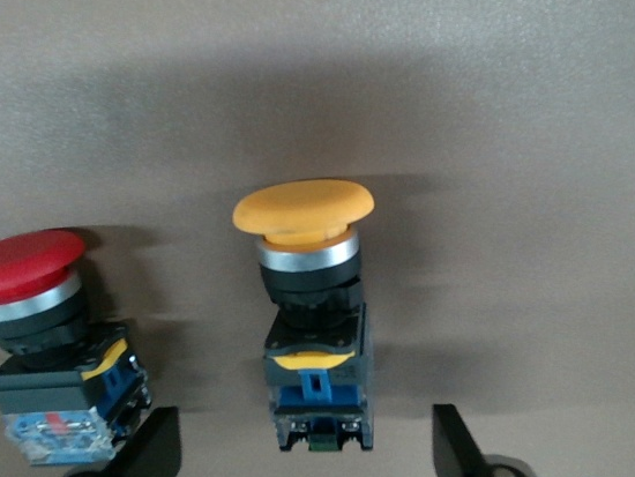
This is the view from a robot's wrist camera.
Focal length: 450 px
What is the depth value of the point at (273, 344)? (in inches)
~5.1 inches.
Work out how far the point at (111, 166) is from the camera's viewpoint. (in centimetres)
~15.2 centimetres.
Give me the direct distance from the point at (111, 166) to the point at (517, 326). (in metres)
~0.150 metres.
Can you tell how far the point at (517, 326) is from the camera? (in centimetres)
~15.5 centimetres.
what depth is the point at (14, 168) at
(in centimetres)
~15.6 centimetres.
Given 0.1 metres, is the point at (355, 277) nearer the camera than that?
No.
